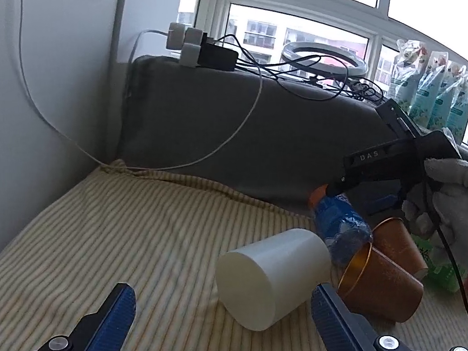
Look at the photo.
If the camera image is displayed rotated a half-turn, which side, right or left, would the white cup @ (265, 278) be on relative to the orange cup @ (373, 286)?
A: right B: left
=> A
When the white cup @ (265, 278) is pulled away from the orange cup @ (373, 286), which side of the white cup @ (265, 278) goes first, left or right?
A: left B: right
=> A
